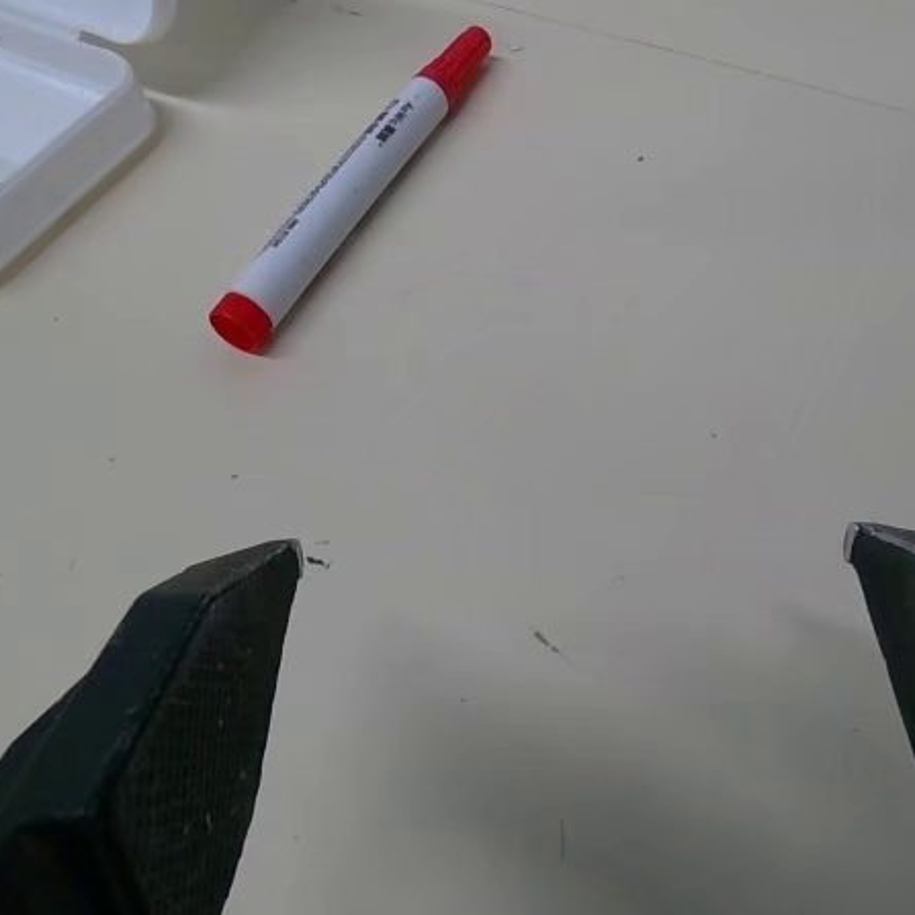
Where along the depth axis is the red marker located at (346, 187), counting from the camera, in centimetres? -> Around 20 centimetres.
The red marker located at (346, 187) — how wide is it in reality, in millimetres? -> Around 14 millimetres.
